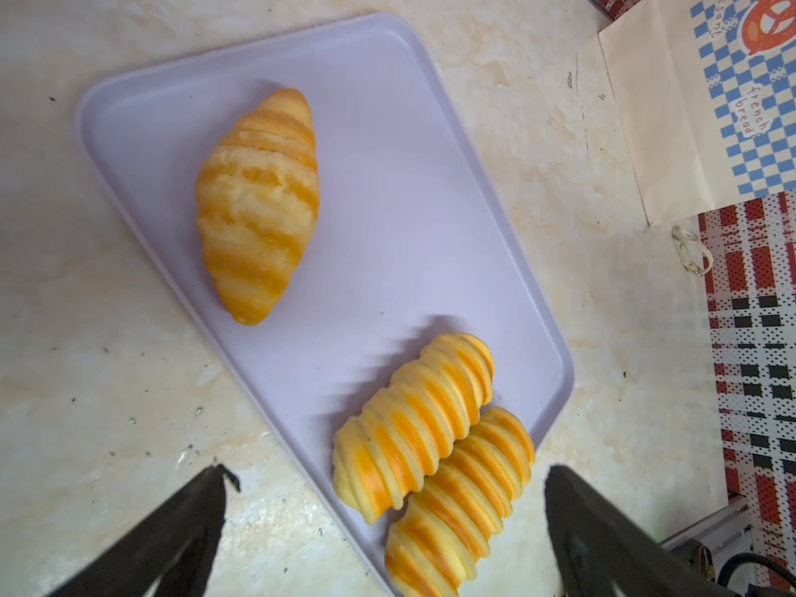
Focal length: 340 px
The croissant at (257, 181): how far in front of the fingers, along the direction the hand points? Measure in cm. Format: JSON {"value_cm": 12.5}
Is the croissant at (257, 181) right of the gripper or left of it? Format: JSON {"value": "left"}
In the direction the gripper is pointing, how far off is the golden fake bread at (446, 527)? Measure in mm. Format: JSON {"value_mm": 74}
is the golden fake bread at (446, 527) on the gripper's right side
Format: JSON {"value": true}
